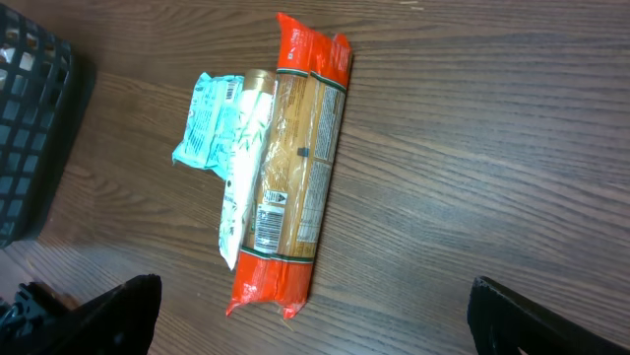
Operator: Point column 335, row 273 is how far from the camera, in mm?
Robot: 329 millimeters or so.
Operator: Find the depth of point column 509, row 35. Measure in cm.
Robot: 29.6 centimeters from the camera.
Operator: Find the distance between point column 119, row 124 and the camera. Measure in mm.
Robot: About 499 millimeters from the camera.
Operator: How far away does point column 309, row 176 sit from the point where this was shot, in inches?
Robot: About 12.5 inches.
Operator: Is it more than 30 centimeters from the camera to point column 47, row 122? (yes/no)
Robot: yes
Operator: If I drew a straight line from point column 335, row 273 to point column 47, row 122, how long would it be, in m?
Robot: ~0.493 meters
